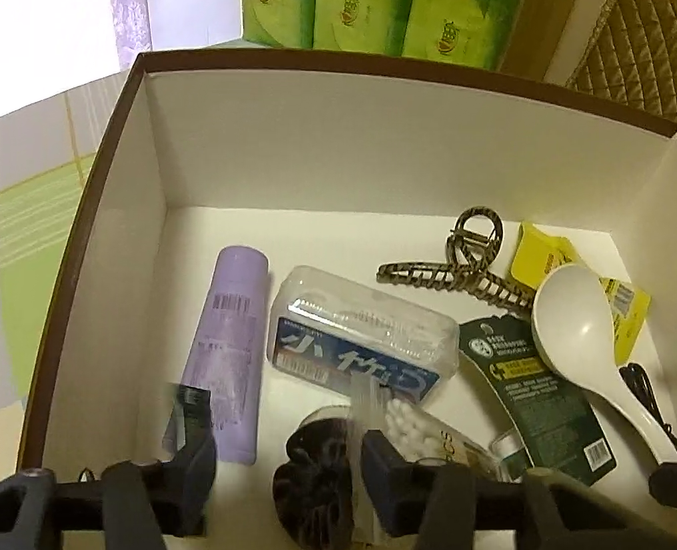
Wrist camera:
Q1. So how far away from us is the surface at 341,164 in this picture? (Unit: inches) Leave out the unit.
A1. 11.3

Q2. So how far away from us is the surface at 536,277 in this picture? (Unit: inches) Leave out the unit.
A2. 11.2

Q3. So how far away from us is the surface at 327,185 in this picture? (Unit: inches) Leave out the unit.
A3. 11.9

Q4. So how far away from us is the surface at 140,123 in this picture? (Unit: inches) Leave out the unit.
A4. 8.8

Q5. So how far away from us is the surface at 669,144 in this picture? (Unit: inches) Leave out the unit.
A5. 10.8

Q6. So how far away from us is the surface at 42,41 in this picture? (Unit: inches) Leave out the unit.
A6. 38.8

